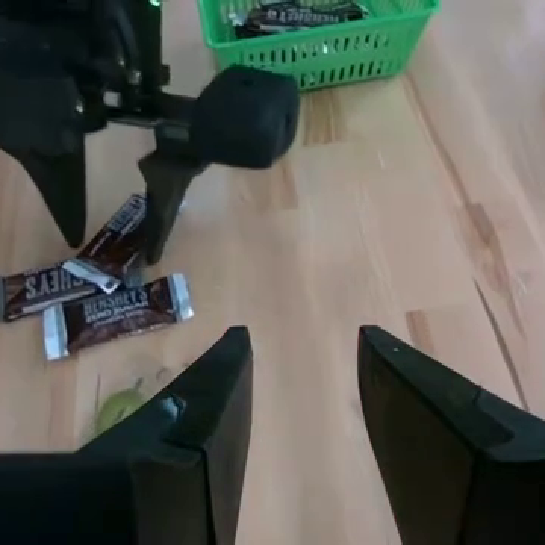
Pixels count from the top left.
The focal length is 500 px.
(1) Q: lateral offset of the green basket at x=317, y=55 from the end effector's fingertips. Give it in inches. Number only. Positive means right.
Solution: 0.8
